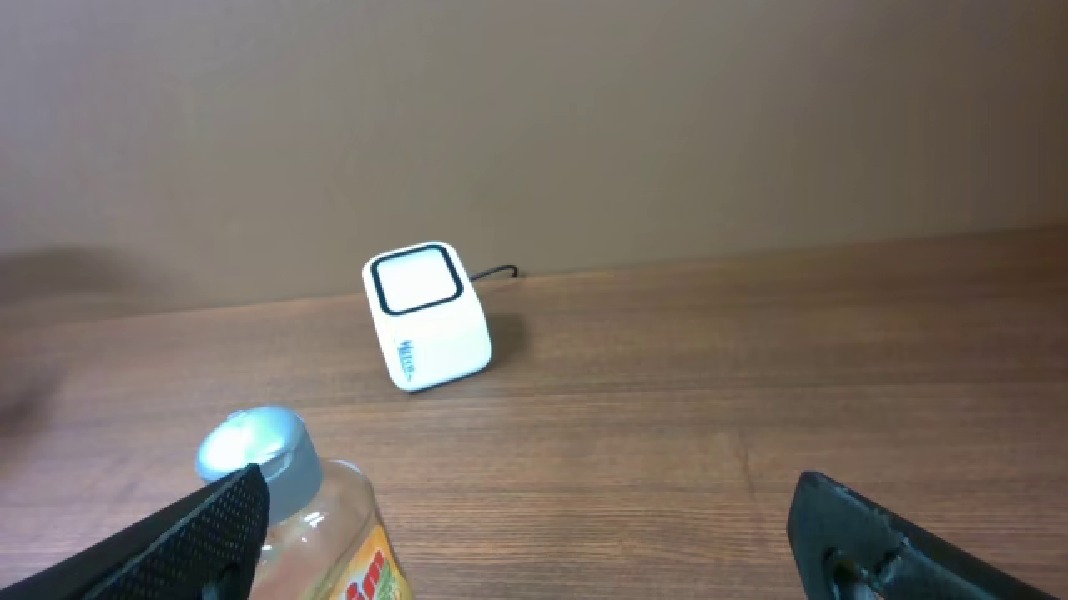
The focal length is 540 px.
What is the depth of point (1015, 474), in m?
0.296
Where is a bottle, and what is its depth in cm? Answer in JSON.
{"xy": [327, 559], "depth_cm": 16.9}
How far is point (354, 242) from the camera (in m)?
0.641
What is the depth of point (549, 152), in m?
0.567
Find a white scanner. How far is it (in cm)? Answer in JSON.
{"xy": [428, 315], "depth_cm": 45.2}
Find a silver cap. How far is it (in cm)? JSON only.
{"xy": [261, 435], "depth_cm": 16.0}
